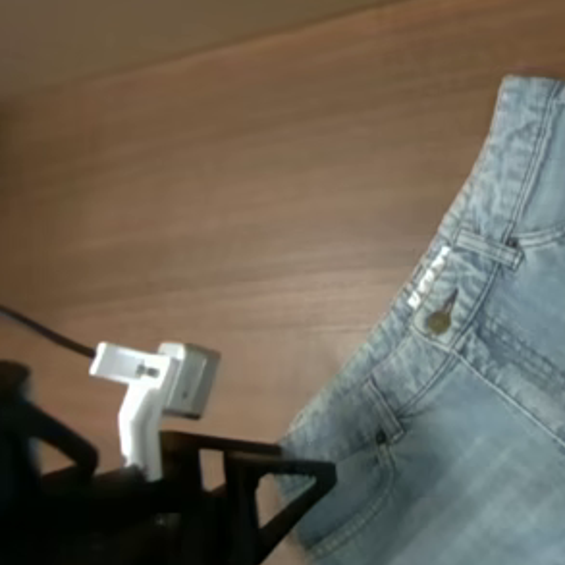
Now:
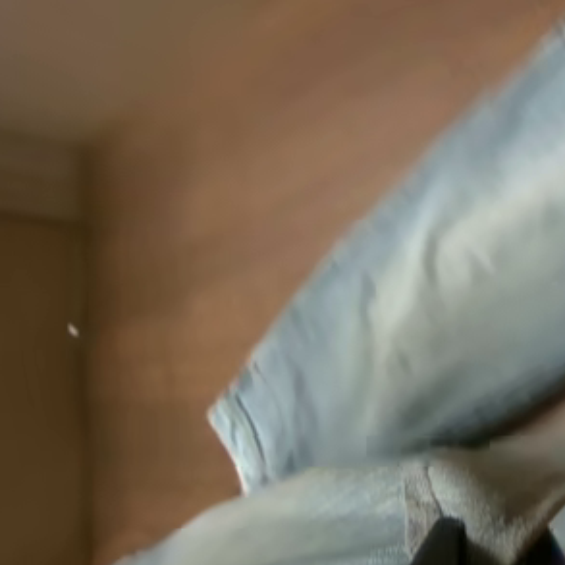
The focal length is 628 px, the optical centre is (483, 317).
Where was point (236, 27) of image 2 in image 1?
[194, 50]
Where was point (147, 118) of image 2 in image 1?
[57, 109]
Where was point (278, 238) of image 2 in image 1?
[198, 277]
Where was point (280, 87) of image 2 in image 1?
[234, 125]
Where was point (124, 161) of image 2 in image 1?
[14, 145]
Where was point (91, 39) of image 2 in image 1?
[22, 16]
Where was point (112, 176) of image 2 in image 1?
out of view
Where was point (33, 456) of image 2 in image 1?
out of view
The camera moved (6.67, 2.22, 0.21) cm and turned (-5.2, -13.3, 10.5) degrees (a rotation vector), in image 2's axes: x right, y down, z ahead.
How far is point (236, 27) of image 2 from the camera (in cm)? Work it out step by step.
Match in image 1: (194, 50)
Lens distortion: small
With the camera's turn undone = (194, 50) rotated by (5.2, 13.3, -10.5) degrees = (303, 48)
Shift in x = 303 - 236 = 67 px
Pixels from centre = 303 - 483 = -180 px
Depth = (focal length × move right - pixels from centre × move ahead) / shift = (628 × 6.67 - (-180) × 0.21) / 67 = (4188.76 - (-37.8)) / 67 = 4226.56 / 67 = 63.1 cm
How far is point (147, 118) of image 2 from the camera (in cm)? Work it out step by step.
Match in image 1: (57, 109)
Lens distortion: too large to triangulate
Depth ≈ 77.2 cm
